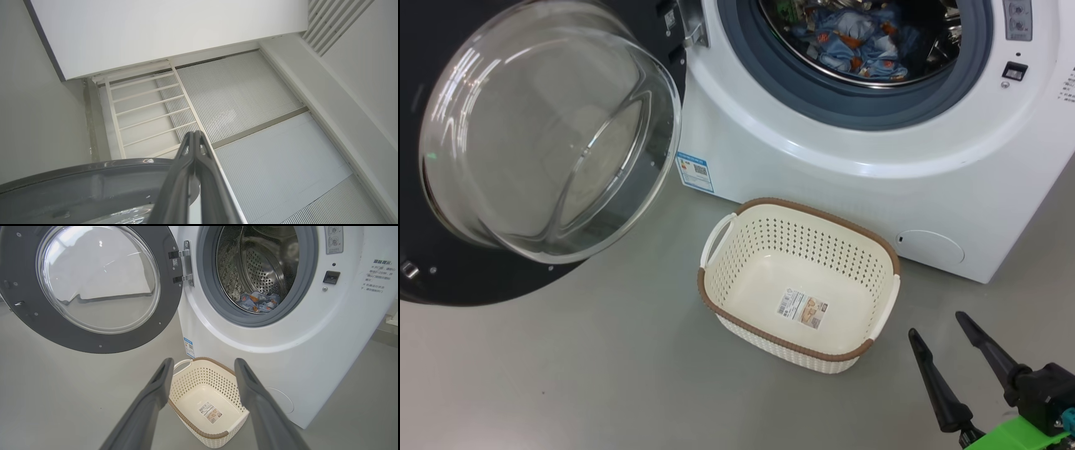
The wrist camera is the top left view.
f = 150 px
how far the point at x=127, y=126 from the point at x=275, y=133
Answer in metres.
1.29 metres

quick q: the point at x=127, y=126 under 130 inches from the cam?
Yes

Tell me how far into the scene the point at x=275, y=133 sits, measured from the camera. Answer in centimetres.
I'd say 132 centimetres.

